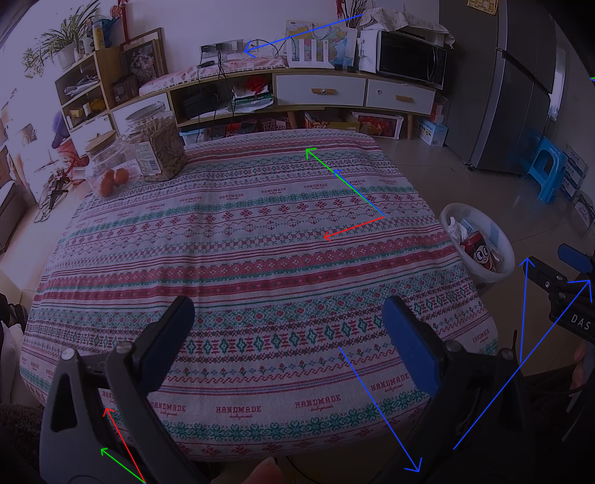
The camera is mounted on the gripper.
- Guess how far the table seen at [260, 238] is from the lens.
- 302 mm
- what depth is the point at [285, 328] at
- 218 mm
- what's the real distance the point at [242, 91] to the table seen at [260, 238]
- 1063 mm
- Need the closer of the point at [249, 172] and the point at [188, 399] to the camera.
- the point at [188, 399]
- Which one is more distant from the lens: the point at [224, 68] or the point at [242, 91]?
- the point at [242, 91]
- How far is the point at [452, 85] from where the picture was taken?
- 937 mm
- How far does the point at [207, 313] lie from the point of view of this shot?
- 229 mm
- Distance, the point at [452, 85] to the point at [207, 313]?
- 1702 mm
